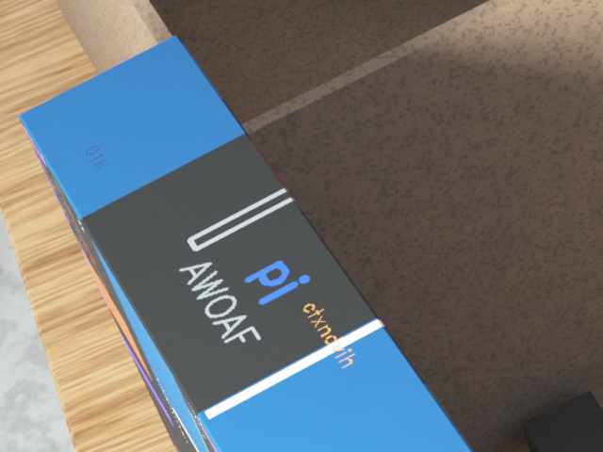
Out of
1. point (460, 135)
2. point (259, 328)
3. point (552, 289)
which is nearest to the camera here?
point (259, 328)

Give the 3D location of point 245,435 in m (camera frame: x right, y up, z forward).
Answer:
(-0.015, -0.055, 0.624)

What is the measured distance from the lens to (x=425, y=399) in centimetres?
61.7

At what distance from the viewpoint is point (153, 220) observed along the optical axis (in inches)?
27.05

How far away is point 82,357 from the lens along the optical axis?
105.2 centimetres

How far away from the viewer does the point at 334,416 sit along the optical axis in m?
0.621

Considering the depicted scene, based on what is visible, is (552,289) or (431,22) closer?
(552,289)

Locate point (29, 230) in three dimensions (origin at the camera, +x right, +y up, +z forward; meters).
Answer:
(-0.128, -0.002, 1.115)

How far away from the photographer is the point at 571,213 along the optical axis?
0.885 metres

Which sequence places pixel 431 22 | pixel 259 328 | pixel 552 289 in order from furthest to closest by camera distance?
1. pixel 431 22
2. pixel 552 289
3. pixel 259 328

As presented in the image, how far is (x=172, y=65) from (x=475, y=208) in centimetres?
17.2

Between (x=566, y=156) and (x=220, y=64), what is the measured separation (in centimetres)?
32.6

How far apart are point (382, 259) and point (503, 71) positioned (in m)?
0.084

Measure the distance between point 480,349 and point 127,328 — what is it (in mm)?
205

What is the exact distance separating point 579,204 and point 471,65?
9.3 centimetres

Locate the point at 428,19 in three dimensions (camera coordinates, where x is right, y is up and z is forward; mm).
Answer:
(61, 99, 1141)

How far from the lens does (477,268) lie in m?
0.882

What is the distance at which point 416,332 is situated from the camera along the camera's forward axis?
0.891 meters

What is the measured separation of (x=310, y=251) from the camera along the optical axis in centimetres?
66.3

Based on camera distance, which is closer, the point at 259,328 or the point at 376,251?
the point at 259,328

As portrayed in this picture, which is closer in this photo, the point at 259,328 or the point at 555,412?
the point at 259,328

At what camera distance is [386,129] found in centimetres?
82.0

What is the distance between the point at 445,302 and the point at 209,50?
31.7cm
